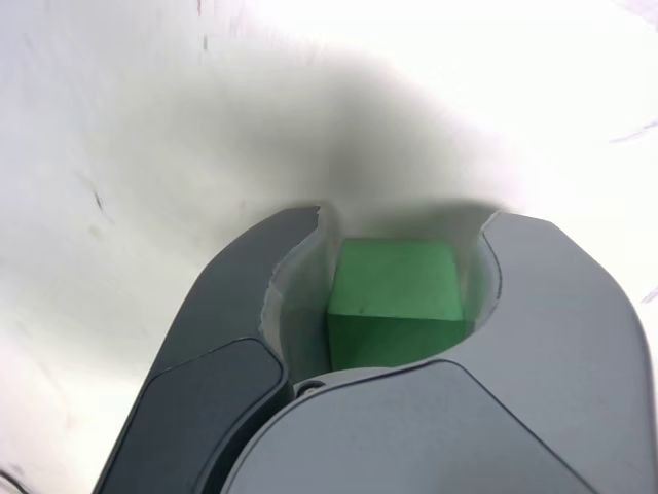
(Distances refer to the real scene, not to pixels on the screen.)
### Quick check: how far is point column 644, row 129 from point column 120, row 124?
roughly 18.2 centimetres

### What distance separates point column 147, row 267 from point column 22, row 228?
roughly 6.0 centimetres

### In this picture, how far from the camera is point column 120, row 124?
roughly 15.1 centimetres

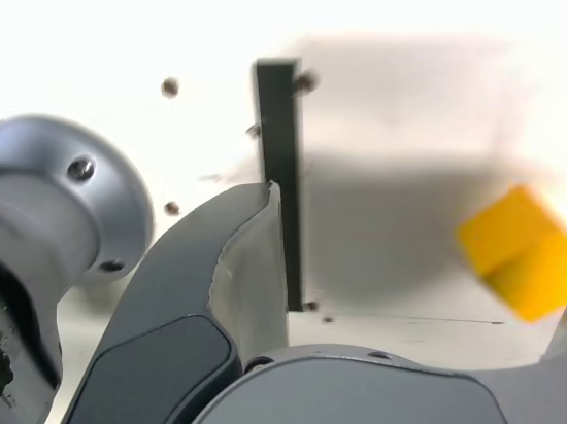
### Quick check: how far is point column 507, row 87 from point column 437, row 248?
roughly 8.7 centimetres

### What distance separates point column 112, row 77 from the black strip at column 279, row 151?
roughly 8.7 centimetres

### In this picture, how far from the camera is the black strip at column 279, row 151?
roughly 20.1 centimetres

